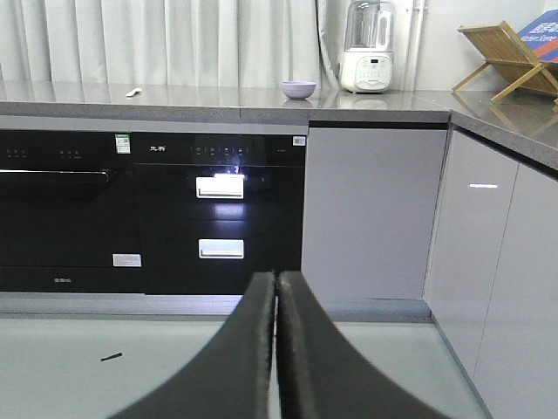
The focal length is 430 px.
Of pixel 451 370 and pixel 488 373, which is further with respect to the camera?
pixel 451 370

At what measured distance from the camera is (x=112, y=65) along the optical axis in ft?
6.479

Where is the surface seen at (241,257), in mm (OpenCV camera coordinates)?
(-136, 233, 1607)

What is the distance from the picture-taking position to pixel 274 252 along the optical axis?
1.600 metres

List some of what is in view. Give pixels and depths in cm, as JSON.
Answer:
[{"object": "white appliance", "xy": [367, 52], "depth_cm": 175.7}, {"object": "grey desk", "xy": [209, 110], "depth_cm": 140.6}, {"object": "bowl", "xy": [298, 88], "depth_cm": 155.7}]

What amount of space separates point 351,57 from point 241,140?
0.664 metres

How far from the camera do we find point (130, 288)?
1650mm

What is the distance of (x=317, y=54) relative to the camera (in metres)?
1.951

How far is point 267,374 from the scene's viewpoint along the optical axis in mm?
71

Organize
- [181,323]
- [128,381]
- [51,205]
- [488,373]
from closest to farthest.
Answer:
1. [488,373]
2. [128,381]
3. [51,205]
4. [181,323]

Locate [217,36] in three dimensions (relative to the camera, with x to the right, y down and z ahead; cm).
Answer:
(-26.9, -71.4, 194.8)

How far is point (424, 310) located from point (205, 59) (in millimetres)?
1420

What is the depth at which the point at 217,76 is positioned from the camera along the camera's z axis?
78.67 inches

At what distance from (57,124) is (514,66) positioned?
65.94 inches

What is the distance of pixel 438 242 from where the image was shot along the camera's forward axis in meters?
1.533

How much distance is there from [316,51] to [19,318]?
1.640m

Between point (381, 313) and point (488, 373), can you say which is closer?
point (488, 373)

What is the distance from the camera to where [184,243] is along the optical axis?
1585 mm
